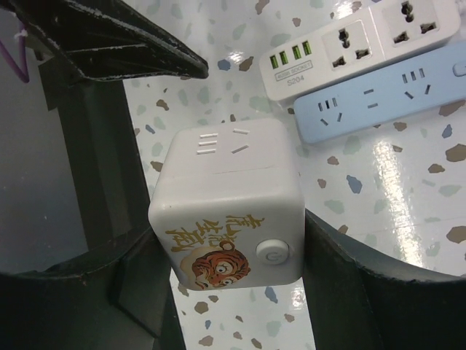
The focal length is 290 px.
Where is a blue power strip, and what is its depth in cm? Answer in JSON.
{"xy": [429, 80], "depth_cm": 22.8}
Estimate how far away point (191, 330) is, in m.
0.345
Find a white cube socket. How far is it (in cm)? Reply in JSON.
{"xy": [227, 208], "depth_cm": 9.7}
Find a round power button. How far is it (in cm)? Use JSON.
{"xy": [272, 251], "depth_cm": 10.8}
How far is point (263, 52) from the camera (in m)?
0.300
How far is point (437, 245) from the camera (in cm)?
25.6
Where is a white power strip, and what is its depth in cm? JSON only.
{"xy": [392, 30], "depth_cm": 23.1}
